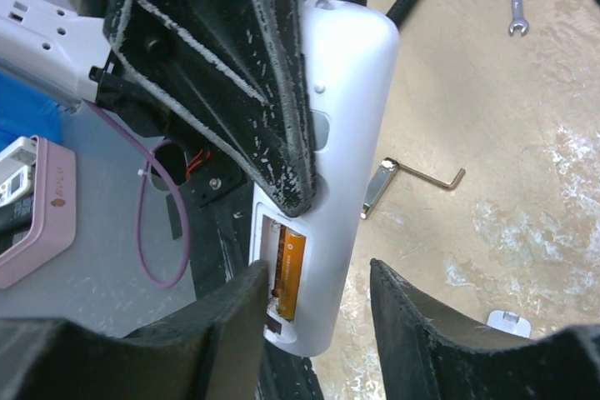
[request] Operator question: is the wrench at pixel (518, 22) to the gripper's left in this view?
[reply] no
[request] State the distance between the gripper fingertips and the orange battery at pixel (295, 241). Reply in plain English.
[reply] The Euclidean distance from the gripper fingertips to the orange battery at pixel (295, 241) is 22 millimeters.
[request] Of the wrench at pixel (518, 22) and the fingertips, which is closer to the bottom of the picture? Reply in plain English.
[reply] The fingertips are nearer the bottom of the picture than the wrench at pixel (518, 22).
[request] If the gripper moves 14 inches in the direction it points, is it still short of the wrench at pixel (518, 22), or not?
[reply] no
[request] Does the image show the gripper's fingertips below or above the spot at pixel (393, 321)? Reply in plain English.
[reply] In the image, the gripper's fingertips are above the spot at pixel (393, 321).
